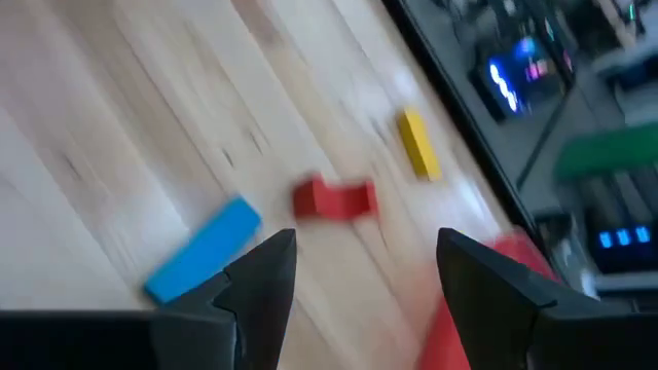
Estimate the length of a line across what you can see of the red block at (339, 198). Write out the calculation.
Physical size ≈ 6.6 cm
Edges: (293, 196), (375, 200)
Size in pixels = √((375 − 293)² + (200 − 196)²) = 82 px
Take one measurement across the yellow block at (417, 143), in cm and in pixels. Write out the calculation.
Physical size ≈ 8.3 cm
Edges: (404, 109), (431, 180)
Size in pixels = √((431 − 404)² + (180 − 109)²) = 76 px
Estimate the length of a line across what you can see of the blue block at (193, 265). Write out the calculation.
Physical size ≈ 7.5 cm
Edges: (157, 300), (252, 209)
Size in pixels = √((252 − 157)² + (300 − 209)²) = 132 px
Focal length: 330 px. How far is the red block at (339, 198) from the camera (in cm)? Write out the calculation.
Depth = focal length × physical size / size in pixels = 330 × 6.6 / 82 = 26.6 cm
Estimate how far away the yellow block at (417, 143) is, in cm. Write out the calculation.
Depth = focal length × physical size / size in pixels = 330 × 8.3 / 76 = 36.0 cm
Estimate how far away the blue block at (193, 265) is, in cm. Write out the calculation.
Depth = focal length × physical size / size in pixels = 330 × 7.5 / 132 = 18.8 cm
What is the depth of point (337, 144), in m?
0.31
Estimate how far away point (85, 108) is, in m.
0.19
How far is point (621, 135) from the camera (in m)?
2.53
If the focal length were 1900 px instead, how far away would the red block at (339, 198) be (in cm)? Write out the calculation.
Depth = focal length × physical size / size in pixels = 1900 × 6.6 / 82 = 152.9 cm
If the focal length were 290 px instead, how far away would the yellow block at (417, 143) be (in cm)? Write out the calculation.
Depth = focal length × physical size / size in pixels = 290 × 8.3 / 76 = 31.7 cm
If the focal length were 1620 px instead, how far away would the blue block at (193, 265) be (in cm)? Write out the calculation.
Depth = focal length × physical size / size in pixels = 1620 × 7.5 / 132 = 92.0 cm
